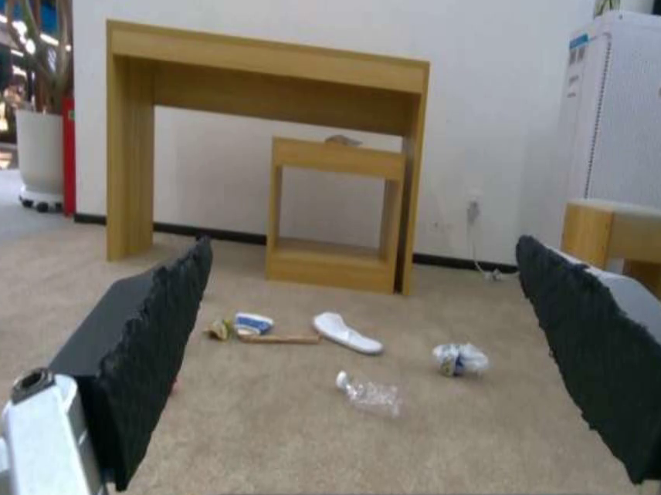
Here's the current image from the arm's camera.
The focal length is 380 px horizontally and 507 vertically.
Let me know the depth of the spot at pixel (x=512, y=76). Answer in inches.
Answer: 86.1 inches
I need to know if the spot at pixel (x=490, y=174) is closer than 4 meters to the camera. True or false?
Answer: True
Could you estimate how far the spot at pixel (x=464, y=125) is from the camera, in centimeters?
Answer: 222.0 centimeters
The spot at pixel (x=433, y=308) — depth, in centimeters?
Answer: 156.3 centimeters
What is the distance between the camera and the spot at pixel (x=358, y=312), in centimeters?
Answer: 143.2 centimeters
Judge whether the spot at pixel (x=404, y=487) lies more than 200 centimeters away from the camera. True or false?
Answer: False
